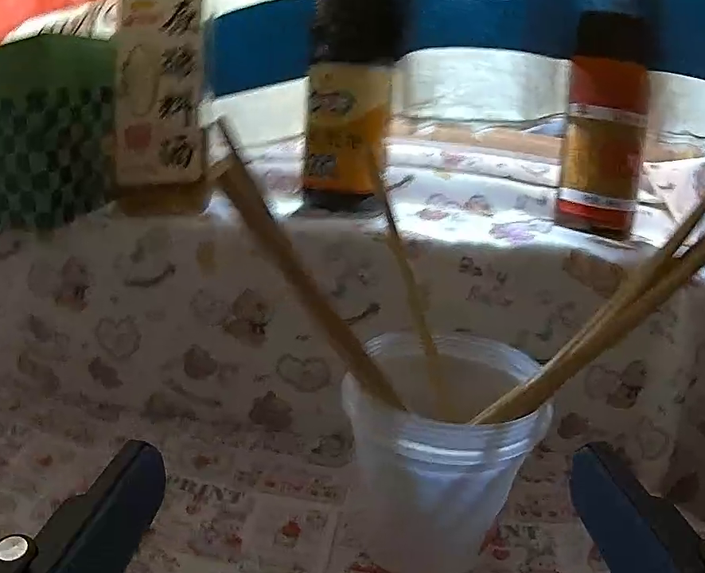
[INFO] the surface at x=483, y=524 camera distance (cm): 20.2
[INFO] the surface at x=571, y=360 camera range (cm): 17.3
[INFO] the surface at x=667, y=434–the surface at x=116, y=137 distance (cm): 42.5
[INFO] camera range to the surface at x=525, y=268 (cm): 27.8
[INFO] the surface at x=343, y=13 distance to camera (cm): 27.4
